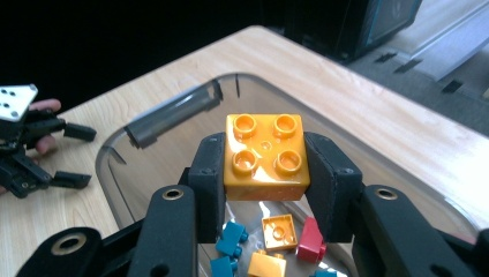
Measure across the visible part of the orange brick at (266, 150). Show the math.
Real size ≈ 3.8 cm
Edges: (266, 114), (266, 200)
Apparent size = 200 - 114 = 86 px
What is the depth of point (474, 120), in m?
1.144
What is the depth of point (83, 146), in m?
0.385
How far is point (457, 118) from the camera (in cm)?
116.2
